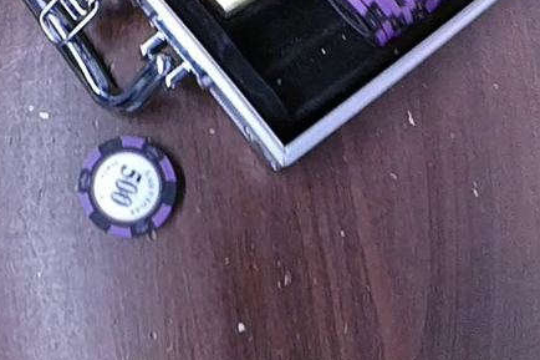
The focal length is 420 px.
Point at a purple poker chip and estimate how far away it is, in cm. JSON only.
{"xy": [126, 180], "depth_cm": 16.5}
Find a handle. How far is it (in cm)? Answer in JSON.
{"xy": [62, 15], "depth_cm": 15.8}
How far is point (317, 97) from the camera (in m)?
0.146
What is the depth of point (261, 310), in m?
0.170
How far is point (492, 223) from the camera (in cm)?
17.1
